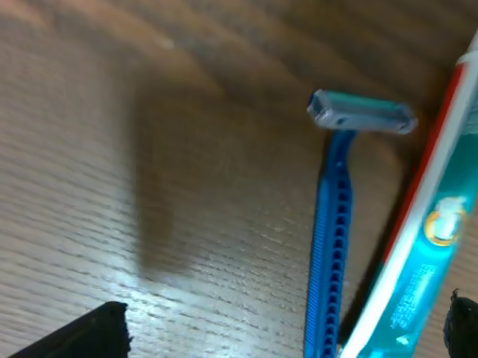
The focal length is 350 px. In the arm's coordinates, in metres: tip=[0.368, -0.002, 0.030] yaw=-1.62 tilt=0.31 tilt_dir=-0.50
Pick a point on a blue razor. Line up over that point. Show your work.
Blue razor: at (330, 259)
Spot straight below the gripper: (262, 262)
Offset right in the image: about 0.025 m
Offset up in the image: about 0.003 m
Image right, in the arm's axes = (cos(yaw), sin(yaw)) = (cos(-1.62), sin(-1.62)) = (-0.049, -0.999)
Image up, in the arm's axes = (-sin(yaw), cos(yaw)) = (0.999, -0.049)
Move = offset right * image right + offset up * image up = 0.025 * (-0.049, -0.999) + 0.003 * (0.999, -0.049) = (0.002, -0.025) m
Target = tip + move = (0.368, -0.002) + (0.002, -0.025) = (0.370, -0.027) m
Length of the move = sqrt(0.002^2 + (-0.025)^2) = 0.025 m
Already lined up (within 0.02 m)? 0.025 >= 0.02, so no
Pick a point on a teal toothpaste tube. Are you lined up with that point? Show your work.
Teal toothpaste tube: at (439, 216)
Spot straight below the gripper: (262, 262)
Offset right in the image: about 0.060 m
Offset up in the image: about 0.022 m
Image right, in the arm's axes = (cos(yaw), sin(yaw)) = (cos(-1.62), sin(-1.62)) = (-0.049, -0.999)
Image up, in the arm's axes = (-sin(yaw), cos(yaw)) = (0.999, -0.049)
Move = offset right * image right + offset up * image up = 0.060 * (-0.049, -0.999) + 0.022 * (0.999, -0.049) = (0.019, -0.061) m
Target = tip + move = (0.368, -0.002) + (0.019, -0.061) = (0.387, -0.063) m
Length of the move = sqrt(0.019^2 + (-0.061)^2) = 0.064 m
Lined up (within 0.02 m)? 0.064 >= 0.02, so no
